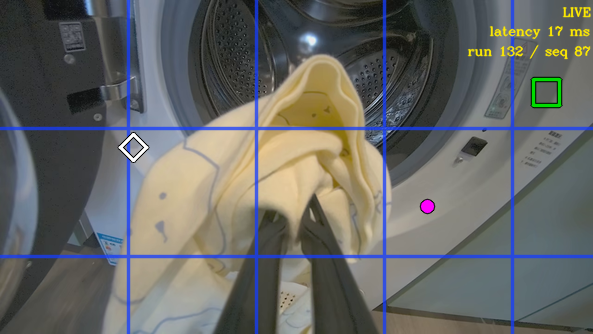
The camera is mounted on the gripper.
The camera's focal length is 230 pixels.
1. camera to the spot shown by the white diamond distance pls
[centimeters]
28.4 cm
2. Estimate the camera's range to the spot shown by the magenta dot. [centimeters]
32.2 cm
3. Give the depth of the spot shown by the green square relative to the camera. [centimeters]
21.4 cm
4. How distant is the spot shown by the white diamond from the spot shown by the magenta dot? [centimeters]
40.7 cm
